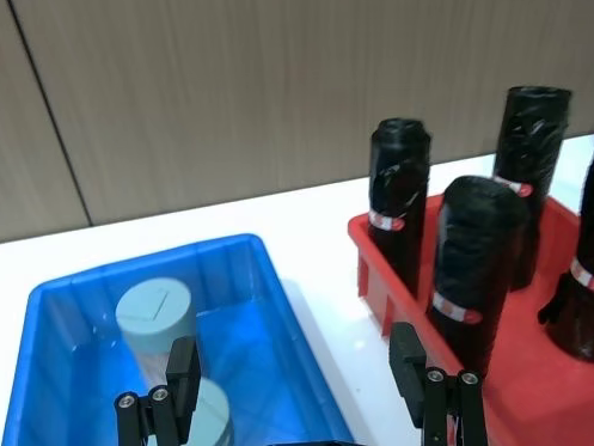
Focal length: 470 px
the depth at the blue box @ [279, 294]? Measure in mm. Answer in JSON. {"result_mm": 331}
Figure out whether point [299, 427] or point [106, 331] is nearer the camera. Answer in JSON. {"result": "point [299, 427]"}
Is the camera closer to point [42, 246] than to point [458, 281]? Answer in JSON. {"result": false}
